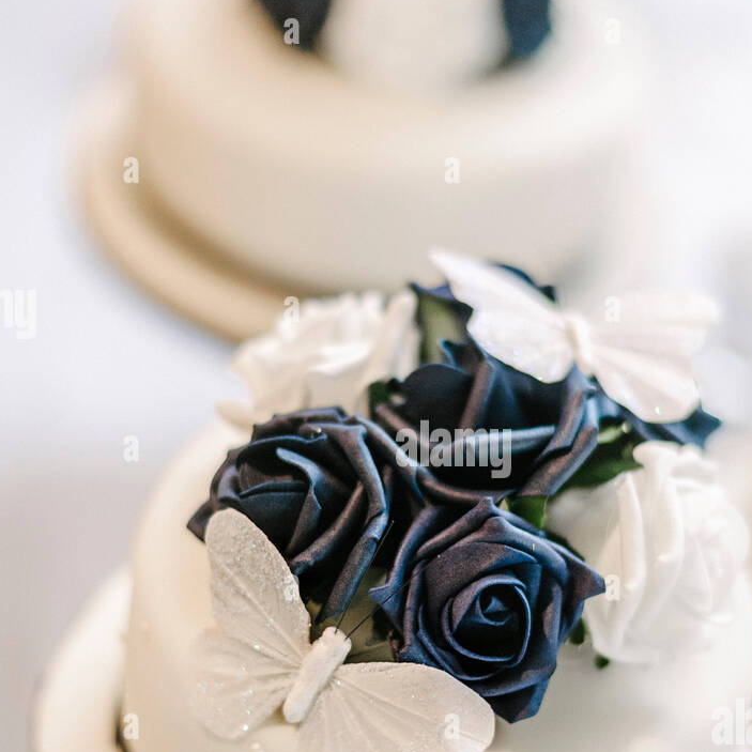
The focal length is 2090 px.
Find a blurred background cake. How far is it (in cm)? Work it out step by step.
Location: (370, 79)
Edge pixels: (86, 151), (611, 16)
Apparent size = sqrt((611 - 86)^2 + (151 - 16)^2) = 542 px
Actual size ≈ 25.2 cm
Distance from the camera = focal length * actual size / apparent size = 2090 * 25.2 / 542 = 97.2 cm
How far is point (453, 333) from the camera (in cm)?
71.8
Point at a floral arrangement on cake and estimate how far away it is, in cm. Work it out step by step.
Location: (453, 519)
Edge pixels: (198, 711), (711, 319)
Apparent size = sqrt((711 - 198)^2 + (711 - 319)^2) = 646 px
Actual size ≈ 20.4 cm
Distance from the camera = focal length * actual size / apparent size = 2090 * 20.4 / 646 = 66.0 cm
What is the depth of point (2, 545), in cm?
91.4
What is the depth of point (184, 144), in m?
0.968
